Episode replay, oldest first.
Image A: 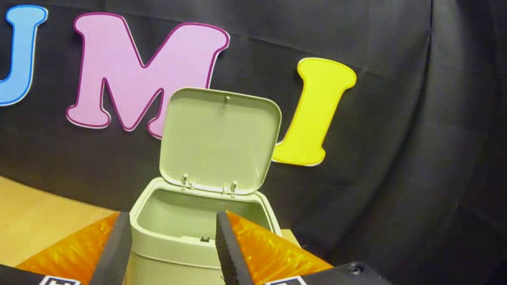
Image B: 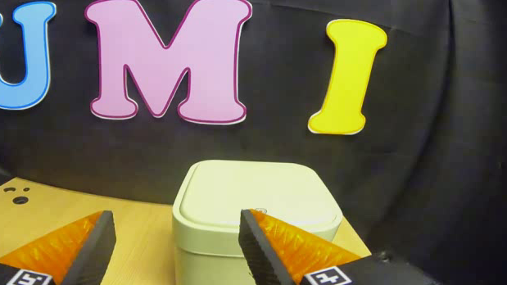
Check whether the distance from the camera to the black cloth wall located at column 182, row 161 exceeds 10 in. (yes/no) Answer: Yes
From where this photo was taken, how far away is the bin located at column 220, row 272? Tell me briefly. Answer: Around 10.8 in.
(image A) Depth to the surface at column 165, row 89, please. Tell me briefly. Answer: It's roughly 20.4 in from the lens.
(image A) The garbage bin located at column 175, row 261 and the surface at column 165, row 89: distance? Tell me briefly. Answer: approx 15.5 in
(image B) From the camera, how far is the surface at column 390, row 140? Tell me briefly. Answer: Estimated at 26.3 in.
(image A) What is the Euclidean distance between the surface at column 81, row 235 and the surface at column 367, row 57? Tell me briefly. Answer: roughly 26.7 in
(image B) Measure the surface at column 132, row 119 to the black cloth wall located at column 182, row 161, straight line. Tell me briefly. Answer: My estimate is 6.6 in.
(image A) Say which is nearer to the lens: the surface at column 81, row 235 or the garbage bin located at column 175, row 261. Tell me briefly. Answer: The surface at column 81, row 235 is nearer.
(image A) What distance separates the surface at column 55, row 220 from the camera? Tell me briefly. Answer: Somewhere near 21.1 in.
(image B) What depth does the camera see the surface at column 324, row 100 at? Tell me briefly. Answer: Somewhere near 22.6 in.
